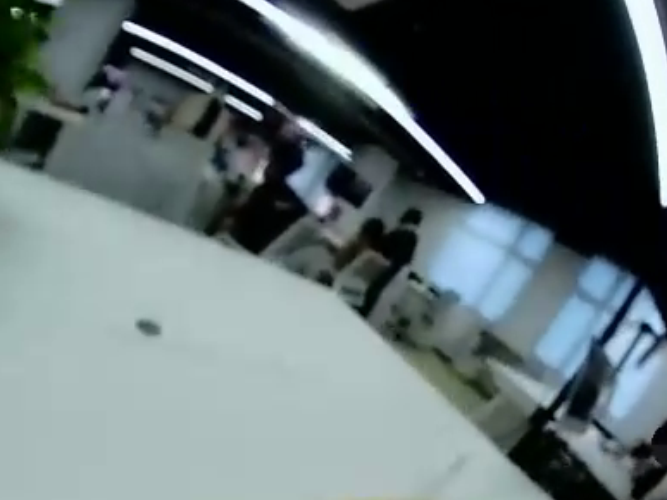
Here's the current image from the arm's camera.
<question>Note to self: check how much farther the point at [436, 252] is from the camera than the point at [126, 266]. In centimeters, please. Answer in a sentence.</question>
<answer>Along the optical axis, the point at [436, 252] lies beyond the point at [126, 266] by 477.9 centimetres.</answer>
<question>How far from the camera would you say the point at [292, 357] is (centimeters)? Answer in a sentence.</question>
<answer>In this image, the depth of the point at [292, 357] is roughly 57.1 centimetres.</answer>
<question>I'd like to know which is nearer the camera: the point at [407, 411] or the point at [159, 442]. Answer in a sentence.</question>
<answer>The point at [407, 411] and the point at [159, 442] differ in depth, and the closer of them is the point at [159, 442].</answer>
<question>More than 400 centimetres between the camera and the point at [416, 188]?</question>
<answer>Yes.</answer>
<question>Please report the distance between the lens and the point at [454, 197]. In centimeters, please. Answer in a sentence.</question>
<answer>The point at [454, 197] has a depth from the camera of 557.6 centimetres.</answer>
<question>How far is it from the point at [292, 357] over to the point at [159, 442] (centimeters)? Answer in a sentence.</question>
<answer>A string stretched from the point at [292, 357] to the point at [159, 442] would measure 32.8 centimetres.</answer>
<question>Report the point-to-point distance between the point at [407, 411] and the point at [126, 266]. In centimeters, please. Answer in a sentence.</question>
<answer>A string stretched from the point at [407, 411] to the point at [126, 266] would measure 56.4 centimetres.</answer>
